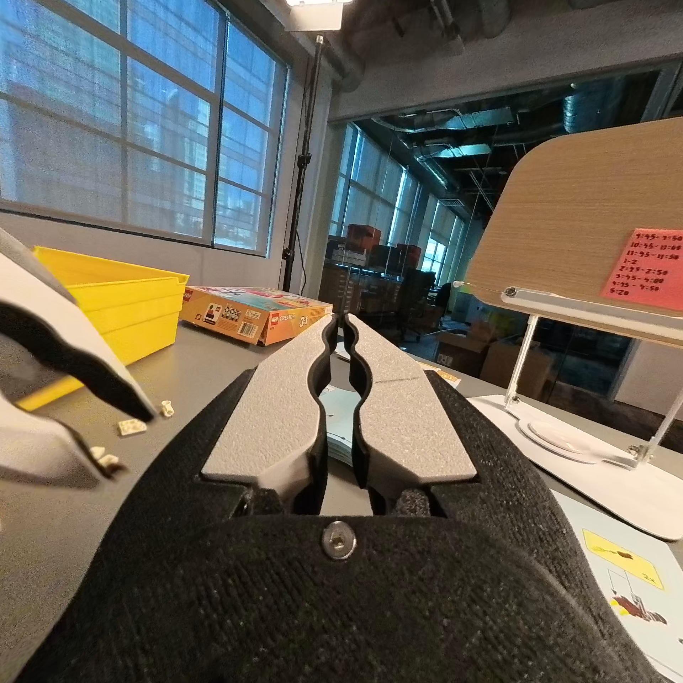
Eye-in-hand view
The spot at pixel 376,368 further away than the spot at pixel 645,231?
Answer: nope
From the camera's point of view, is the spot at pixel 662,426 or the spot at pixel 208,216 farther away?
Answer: the spot at pixel 208,216
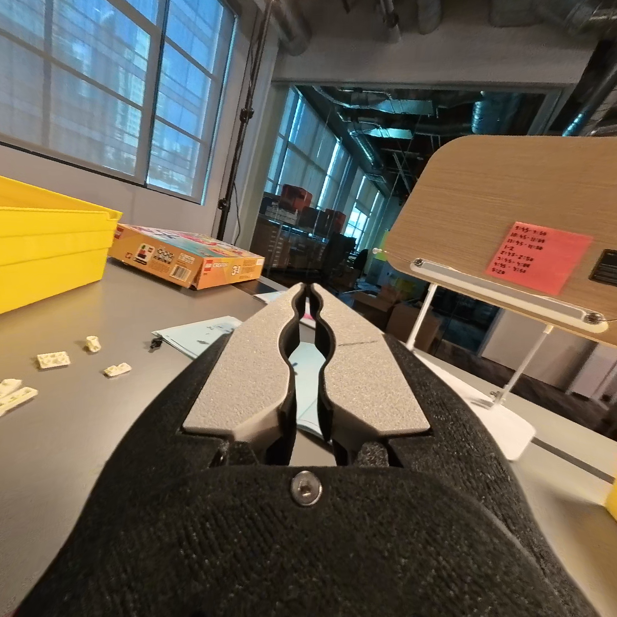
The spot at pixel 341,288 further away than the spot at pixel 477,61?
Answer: yep
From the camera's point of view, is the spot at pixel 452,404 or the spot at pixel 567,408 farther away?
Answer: the spot at pixel 567,408
